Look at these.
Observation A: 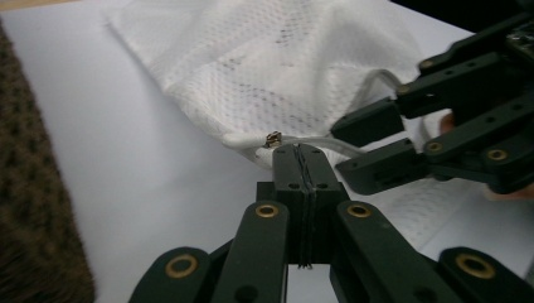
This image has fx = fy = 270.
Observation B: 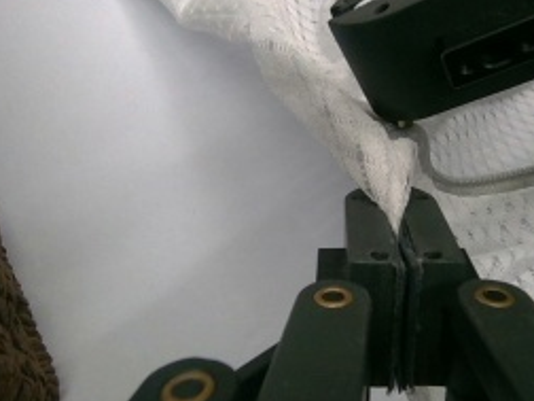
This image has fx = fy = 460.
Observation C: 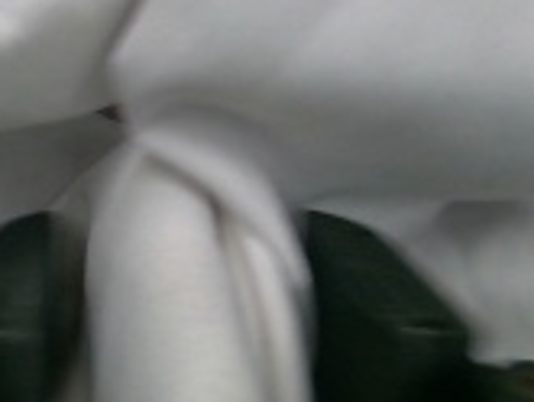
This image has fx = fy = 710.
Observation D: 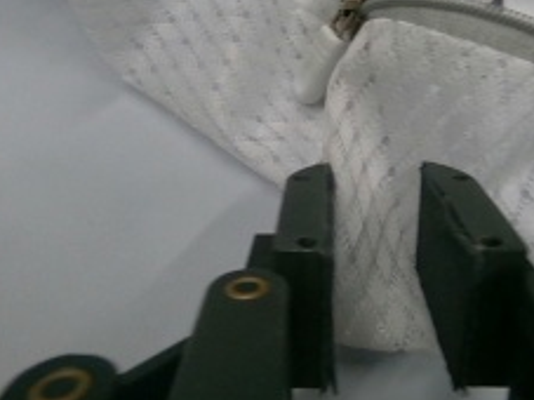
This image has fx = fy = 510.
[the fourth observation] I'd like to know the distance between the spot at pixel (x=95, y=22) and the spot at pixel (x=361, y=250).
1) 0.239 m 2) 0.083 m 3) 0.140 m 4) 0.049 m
2
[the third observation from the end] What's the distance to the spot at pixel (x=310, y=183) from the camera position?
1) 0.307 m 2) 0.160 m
2
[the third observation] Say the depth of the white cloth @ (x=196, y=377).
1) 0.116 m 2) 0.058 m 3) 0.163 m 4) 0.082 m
4
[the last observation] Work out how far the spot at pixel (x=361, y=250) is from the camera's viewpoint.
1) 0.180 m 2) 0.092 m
2
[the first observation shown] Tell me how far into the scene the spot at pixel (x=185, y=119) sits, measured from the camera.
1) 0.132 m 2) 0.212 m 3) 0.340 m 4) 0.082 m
2
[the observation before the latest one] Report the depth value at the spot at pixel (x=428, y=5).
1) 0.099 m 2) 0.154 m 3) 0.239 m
1
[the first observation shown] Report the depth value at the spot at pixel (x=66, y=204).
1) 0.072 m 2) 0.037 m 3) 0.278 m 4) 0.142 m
4
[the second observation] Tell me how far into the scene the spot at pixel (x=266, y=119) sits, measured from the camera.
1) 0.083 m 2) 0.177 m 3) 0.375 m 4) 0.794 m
2
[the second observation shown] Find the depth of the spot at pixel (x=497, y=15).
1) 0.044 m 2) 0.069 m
2
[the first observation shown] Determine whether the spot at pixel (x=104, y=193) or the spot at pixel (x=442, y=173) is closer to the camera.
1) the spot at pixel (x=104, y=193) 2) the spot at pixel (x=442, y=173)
2
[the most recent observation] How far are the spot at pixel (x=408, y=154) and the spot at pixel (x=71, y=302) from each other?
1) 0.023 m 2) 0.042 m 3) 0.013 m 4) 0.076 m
4
